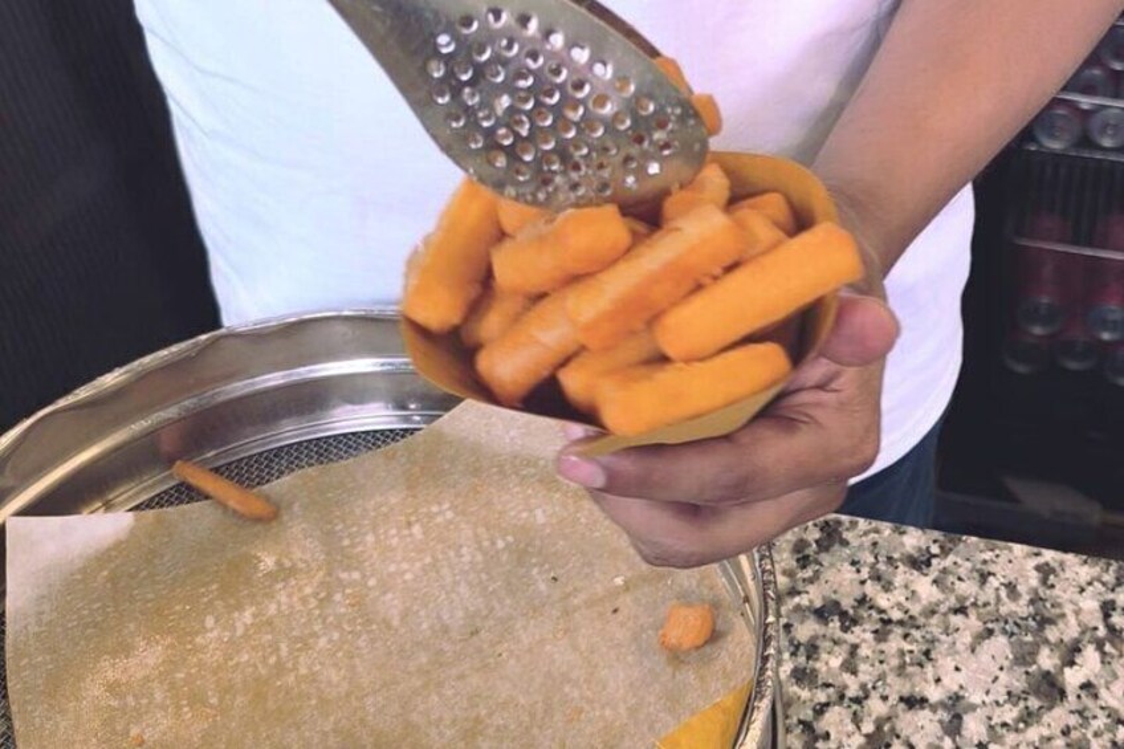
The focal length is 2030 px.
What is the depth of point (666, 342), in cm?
59.9
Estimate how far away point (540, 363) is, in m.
0.610
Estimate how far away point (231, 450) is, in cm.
90.8
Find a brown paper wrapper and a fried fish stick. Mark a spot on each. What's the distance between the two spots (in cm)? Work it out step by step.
Brown paper wrapper: pixel (716, 423), depth ≈ 61.8 cm
Fried fish stick: pixel (758, 292), depth ≈ 59.2 cm
Gap across the image ≈ 4.0 cm
Depth gap = 61.8 - 59.2 = 2.6 cm
Distance = √(gap across the image² + depth gap²) = √(4.0² + 2.6²) = 4.8 cm
